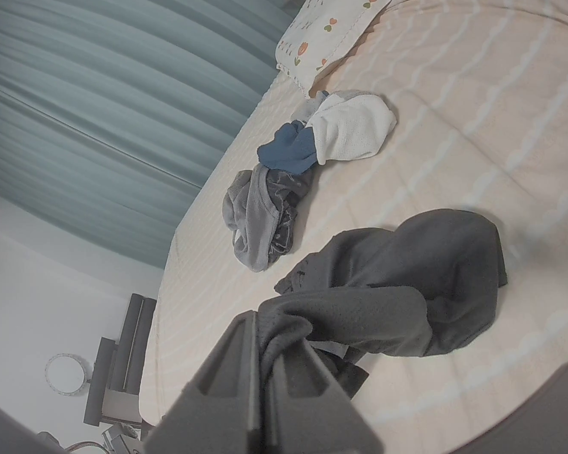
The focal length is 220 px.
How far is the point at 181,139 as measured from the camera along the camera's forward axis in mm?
1531

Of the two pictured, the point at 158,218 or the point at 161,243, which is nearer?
the point at 158,218

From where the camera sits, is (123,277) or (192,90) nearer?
(192,90)

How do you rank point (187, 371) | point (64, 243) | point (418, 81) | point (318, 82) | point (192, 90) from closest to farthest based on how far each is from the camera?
1. point (418, 81)
2. point (318, 82)
3. point (187, 371)
4. point (192, 90)
5. point (64, 243)

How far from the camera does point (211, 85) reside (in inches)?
50.01

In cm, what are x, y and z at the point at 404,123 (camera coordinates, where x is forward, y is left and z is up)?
(31.5, -20.0, 16.0)

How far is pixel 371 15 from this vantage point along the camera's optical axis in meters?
0.414

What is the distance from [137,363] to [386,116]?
304.1cm

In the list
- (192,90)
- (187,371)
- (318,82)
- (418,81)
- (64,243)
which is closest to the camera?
(418,81)

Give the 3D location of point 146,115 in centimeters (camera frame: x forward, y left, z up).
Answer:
(132.3, 101.9, 81.9)

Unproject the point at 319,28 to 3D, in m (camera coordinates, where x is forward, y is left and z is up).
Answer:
(0.489, -0.123, 0.563)

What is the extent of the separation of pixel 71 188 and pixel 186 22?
1.986 meters

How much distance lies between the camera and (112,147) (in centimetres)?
145.0

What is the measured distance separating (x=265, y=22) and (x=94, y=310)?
3490mm

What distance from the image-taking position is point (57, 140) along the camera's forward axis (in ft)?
4.115

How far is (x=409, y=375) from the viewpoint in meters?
0.204

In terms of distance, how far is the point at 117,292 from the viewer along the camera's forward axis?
2.369 m

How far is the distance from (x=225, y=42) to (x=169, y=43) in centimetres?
37.0

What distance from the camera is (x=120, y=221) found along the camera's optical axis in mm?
2084

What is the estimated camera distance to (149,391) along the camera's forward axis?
33.96 inches

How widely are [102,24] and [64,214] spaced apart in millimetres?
2193

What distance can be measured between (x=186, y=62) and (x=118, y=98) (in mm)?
602

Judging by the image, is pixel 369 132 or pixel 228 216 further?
pixel 228 216
